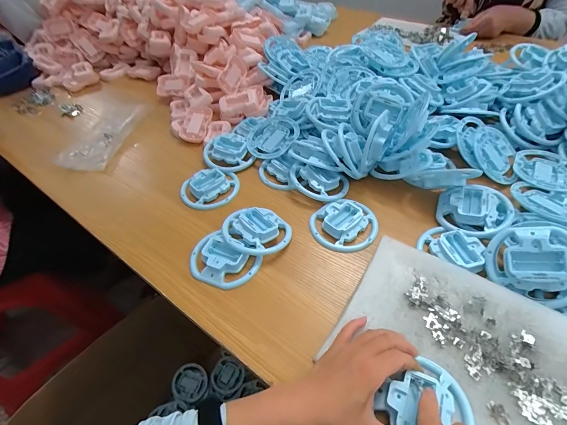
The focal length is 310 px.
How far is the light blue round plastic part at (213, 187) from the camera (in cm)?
56.4
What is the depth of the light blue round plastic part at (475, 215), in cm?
47.4
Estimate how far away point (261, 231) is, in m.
0.462
